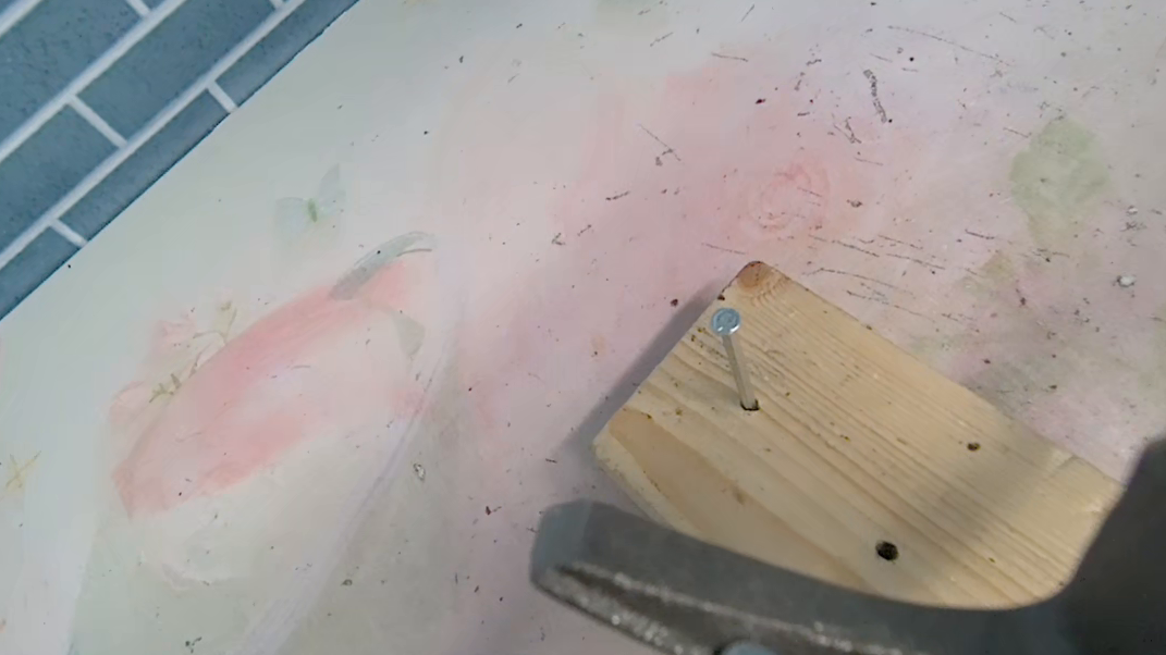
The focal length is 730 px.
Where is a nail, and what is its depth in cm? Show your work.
Pixel: (727, 321)
Edges: (722, 308), (748, 410)
Apparent size = √((748 − 722)² + (410 − 308)²) = 105 px
Real size ≈ 3.1 cm
Depth = focal length × real size / apparent size = 730 × 3.1 / 105 = 21.6 cm
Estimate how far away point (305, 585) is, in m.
0.281
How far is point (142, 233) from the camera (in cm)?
40.4
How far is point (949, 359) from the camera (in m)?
0.238
